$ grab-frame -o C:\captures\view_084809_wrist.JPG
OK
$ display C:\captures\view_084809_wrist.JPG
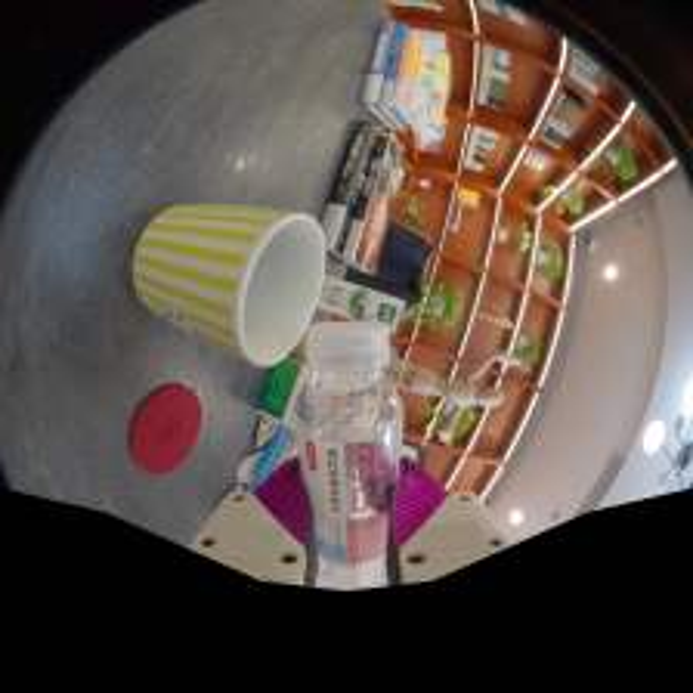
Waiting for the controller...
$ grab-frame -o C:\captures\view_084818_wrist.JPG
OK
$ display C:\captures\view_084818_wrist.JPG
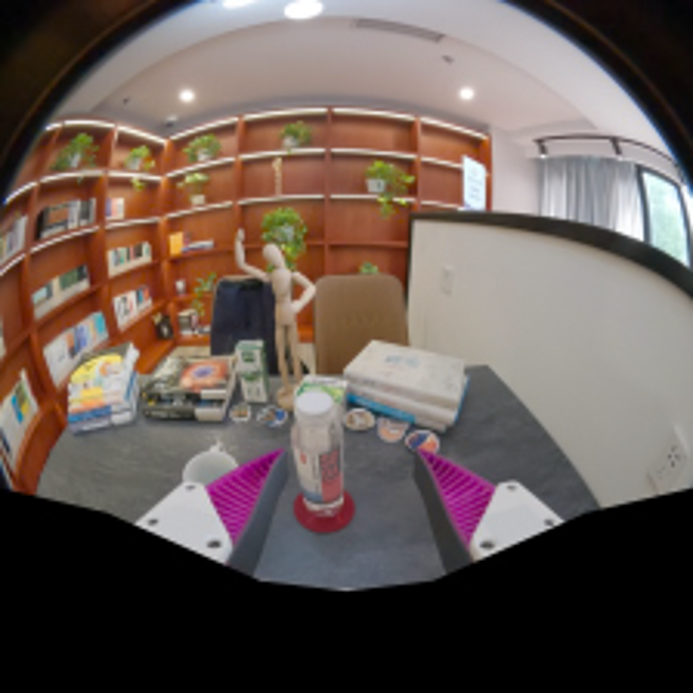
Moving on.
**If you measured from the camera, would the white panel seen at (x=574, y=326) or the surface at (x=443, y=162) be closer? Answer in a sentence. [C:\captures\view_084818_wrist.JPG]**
It looks like the white panel seen at (x=574, y=326) is nearer.

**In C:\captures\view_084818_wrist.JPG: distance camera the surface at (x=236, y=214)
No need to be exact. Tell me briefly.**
Looks like 1952 mm.

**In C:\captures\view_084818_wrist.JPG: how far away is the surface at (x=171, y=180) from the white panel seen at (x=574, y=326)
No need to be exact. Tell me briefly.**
Looks like 2986 mm.

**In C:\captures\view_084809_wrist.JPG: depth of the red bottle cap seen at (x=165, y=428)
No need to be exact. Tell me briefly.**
It's about 174 mm away.

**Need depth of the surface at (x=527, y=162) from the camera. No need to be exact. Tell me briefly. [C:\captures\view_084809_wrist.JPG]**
About 1353 mm from the camera.

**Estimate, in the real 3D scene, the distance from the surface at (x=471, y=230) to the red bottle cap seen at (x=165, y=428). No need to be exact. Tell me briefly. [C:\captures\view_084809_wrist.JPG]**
Somewhere around 2572 mm.

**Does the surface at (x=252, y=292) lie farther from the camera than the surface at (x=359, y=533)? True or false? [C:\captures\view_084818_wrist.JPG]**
True.

